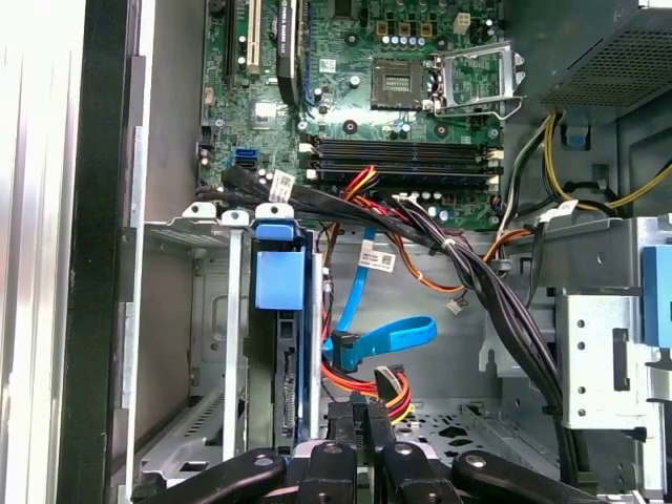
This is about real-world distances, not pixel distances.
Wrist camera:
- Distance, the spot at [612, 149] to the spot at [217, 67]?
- approximately 33.9 centimeters
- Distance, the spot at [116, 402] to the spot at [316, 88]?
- approximately 26.7 centimeters
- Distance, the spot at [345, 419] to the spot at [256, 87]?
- approximately 28.2 centimeters
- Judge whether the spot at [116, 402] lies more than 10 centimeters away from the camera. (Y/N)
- Y
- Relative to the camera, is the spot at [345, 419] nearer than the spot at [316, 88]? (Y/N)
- Y
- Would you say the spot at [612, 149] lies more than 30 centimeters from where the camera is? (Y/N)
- Y
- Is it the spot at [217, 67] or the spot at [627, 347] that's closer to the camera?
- the spot at [627, 347]
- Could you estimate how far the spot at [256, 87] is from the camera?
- approximately 33.6 centimeters
